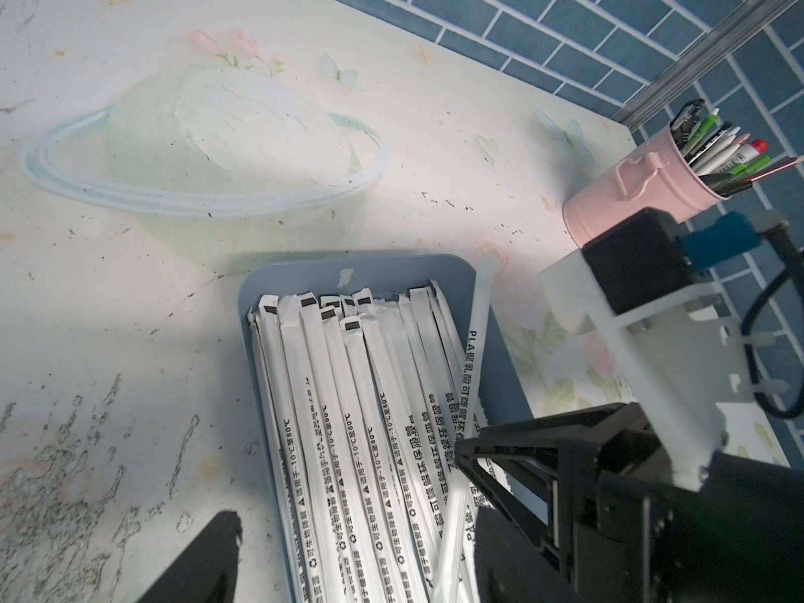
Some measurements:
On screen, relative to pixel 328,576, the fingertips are higher.
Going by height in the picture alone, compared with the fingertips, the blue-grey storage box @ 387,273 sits higher.
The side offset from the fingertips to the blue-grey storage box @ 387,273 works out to 24 mm right.
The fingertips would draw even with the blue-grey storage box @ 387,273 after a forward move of 176 mm.
